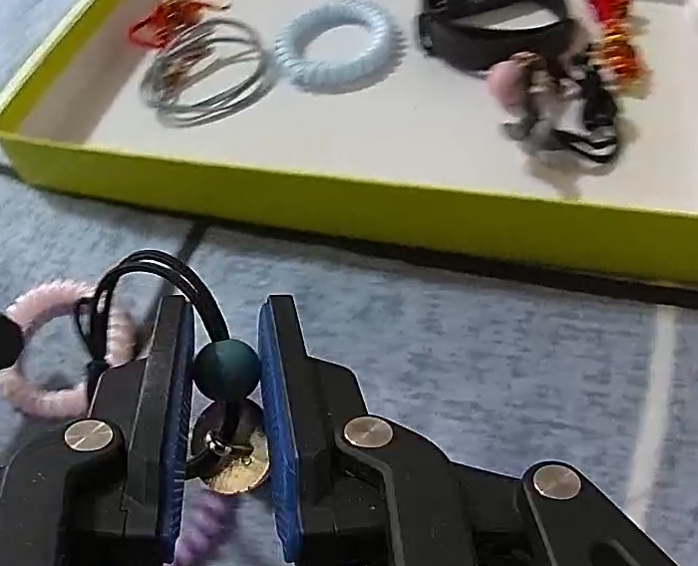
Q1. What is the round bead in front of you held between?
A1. Your gripper's two jaws

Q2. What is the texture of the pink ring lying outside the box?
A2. It has a ridged, coiled texture.

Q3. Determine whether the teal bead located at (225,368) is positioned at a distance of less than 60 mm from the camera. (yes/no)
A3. No

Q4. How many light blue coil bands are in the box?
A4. There is one light blue coil band in the box.

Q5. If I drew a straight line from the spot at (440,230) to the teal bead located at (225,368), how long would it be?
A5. 84 mm

